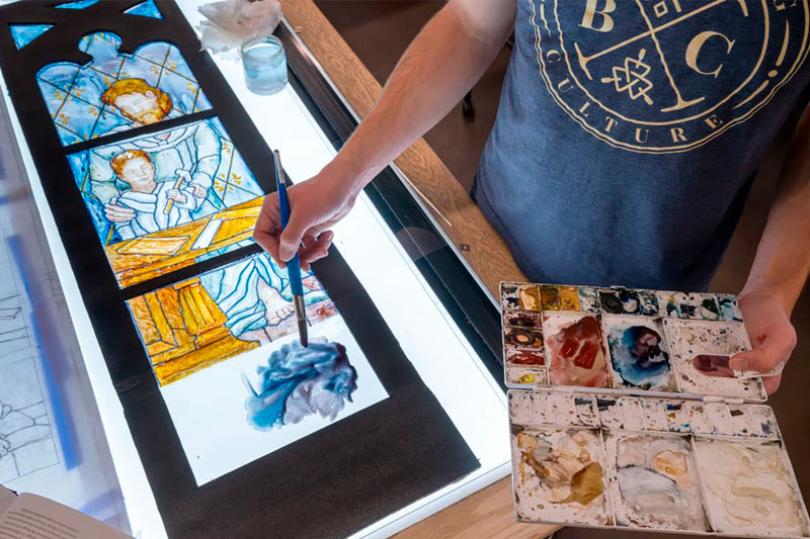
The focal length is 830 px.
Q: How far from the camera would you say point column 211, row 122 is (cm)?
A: ~108 centimetres
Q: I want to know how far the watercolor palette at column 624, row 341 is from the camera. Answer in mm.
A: ~770 millimetres
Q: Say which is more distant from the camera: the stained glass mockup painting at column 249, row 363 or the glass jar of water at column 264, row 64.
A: the glass jar of water
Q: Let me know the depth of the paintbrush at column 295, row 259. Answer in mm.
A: ~896 millimetres
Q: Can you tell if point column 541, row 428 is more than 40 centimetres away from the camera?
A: yes
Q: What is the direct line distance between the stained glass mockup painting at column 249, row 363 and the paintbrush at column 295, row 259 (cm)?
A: ~12 centimetres
